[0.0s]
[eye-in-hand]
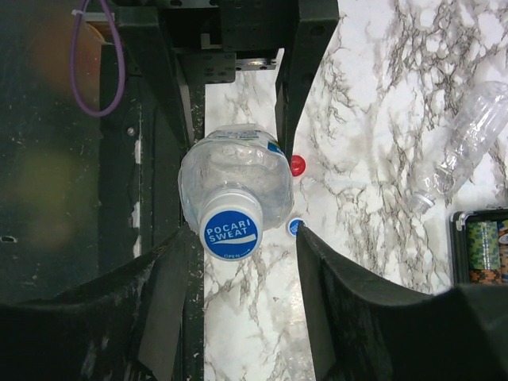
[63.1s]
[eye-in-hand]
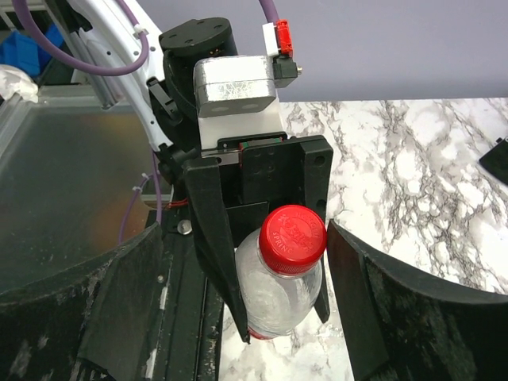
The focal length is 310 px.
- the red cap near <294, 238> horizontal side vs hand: Right.
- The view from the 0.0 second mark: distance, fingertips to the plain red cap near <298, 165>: 33.4 cm.
